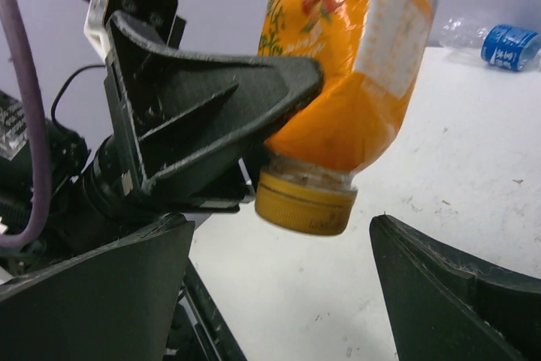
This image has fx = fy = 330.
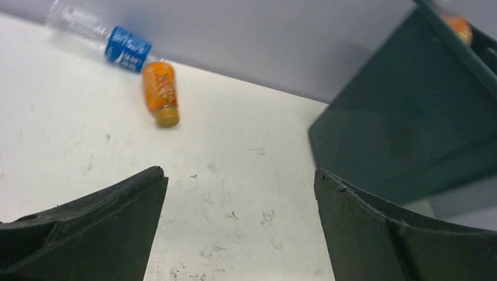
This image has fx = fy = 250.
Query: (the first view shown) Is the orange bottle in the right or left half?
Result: right
